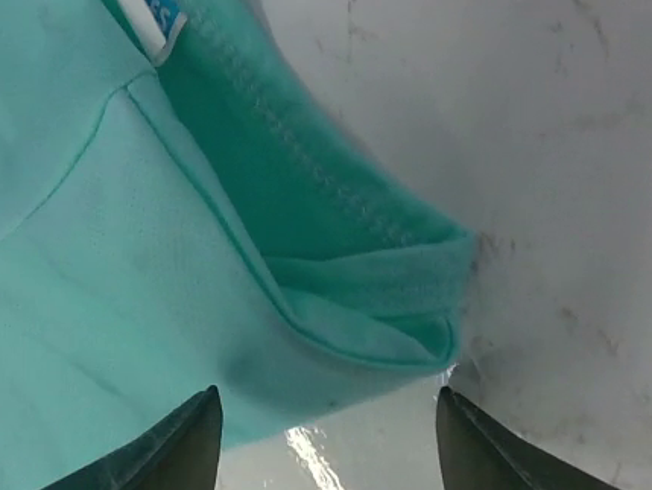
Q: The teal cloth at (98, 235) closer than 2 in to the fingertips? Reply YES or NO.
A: NO
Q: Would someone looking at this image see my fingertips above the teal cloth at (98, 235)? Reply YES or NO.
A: NO
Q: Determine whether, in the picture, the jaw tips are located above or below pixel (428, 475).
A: above
